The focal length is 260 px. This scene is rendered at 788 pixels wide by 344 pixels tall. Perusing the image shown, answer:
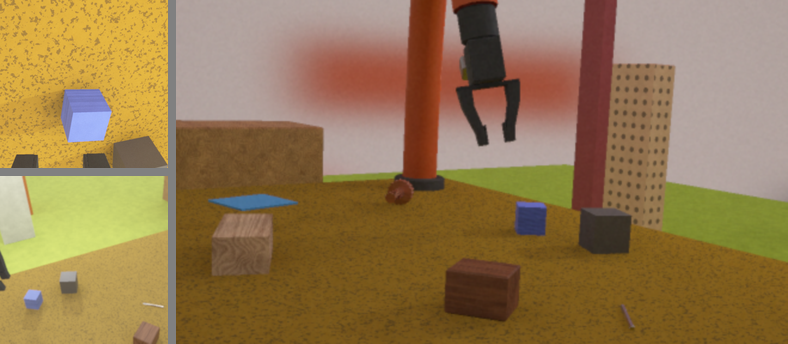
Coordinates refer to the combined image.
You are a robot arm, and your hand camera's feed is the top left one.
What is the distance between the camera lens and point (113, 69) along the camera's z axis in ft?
0.821

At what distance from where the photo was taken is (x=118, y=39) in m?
0.233

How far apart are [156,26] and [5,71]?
5.58 inches

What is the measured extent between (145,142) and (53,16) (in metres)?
0.189

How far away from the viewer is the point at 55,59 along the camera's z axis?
227 mm

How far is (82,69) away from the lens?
9.47 inches

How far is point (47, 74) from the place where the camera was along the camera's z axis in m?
0.233

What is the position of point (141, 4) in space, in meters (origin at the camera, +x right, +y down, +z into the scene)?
(0.048, -0.067, 0.221)

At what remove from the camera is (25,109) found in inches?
9.81

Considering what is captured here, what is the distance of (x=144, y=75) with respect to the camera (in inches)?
10.43

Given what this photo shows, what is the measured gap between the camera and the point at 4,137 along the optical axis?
0.858 feet

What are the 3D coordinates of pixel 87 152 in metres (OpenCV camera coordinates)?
(0.005, 0.082, 0.308)

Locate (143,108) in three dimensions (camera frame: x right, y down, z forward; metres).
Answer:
(0.066, 0.027, 0.291)

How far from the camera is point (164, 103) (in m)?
0.295
